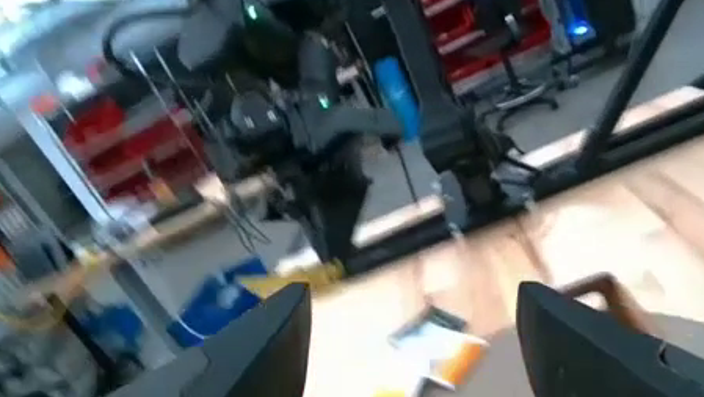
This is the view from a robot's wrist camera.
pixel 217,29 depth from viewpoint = 0.359 m.
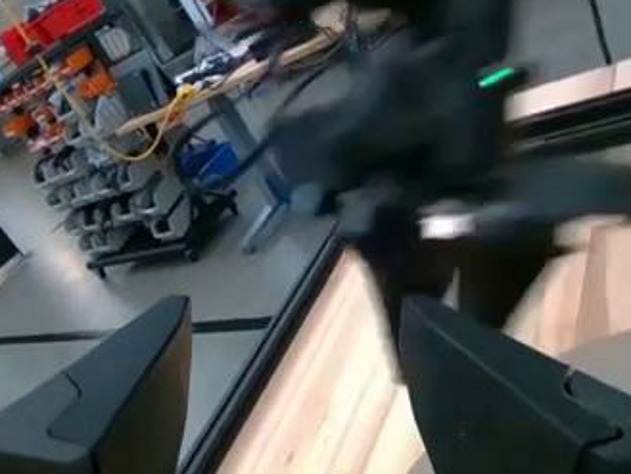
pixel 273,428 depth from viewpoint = 0.500 m.
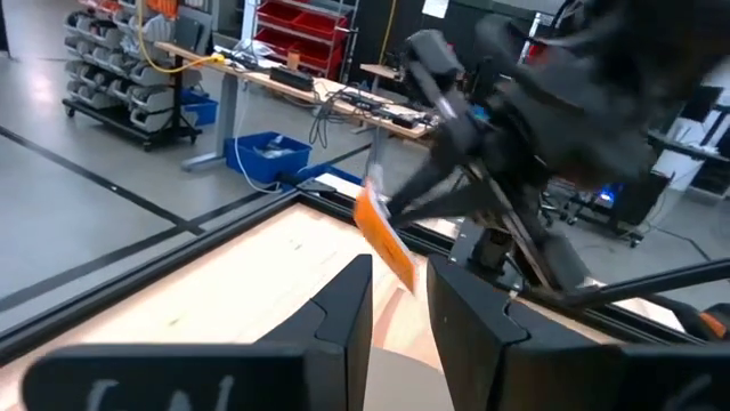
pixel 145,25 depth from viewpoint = 2.302 m.
